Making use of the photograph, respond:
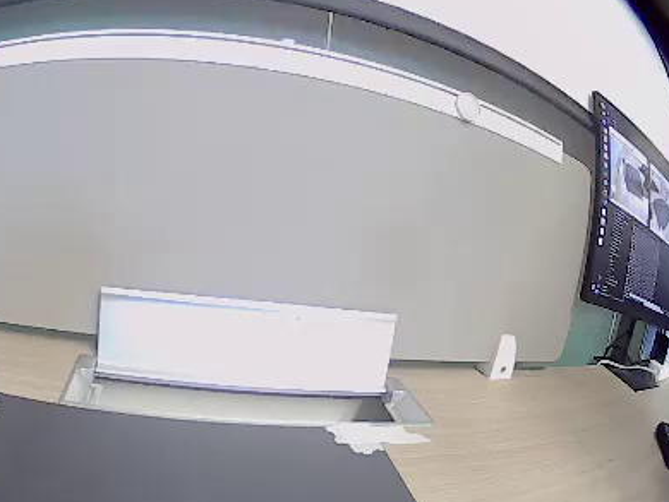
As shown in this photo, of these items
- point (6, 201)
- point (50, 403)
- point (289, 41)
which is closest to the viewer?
point (50, 403)

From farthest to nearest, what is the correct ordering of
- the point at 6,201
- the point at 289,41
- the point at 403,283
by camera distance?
the point at 403,283
the point at 289,41
the point at 6,201

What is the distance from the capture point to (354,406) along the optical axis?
0.504 metres

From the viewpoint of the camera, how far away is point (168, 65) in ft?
1.359

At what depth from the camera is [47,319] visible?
430 mm

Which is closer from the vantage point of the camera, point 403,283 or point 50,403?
point 50,403

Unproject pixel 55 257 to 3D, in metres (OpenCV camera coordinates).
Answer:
(-0.274, 0.002, 0.421)

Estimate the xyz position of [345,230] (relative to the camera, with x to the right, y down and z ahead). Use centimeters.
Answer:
(1.1, -2.1, 50.4)

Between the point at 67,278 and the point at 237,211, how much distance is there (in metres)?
0.186

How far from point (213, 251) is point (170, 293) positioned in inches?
2.39

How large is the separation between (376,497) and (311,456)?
0.069 metres

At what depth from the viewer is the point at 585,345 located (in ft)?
2.403

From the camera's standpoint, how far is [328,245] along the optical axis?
0.502m

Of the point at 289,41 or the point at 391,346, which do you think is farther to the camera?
the point at 391,346

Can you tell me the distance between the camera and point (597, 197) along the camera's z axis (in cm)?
61.5

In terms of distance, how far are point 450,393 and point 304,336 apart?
0.614ft

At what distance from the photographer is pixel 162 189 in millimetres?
441

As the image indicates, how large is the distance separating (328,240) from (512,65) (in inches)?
14.30

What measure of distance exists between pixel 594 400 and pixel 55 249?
2.412 ft

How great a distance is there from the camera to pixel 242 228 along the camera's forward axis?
473 millimetres

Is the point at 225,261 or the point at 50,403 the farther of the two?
the point at 225,261

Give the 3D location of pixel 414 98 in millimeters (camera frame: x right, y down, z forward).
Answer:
(94, -170, 496)

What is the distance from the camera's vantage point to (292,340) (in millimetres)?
496
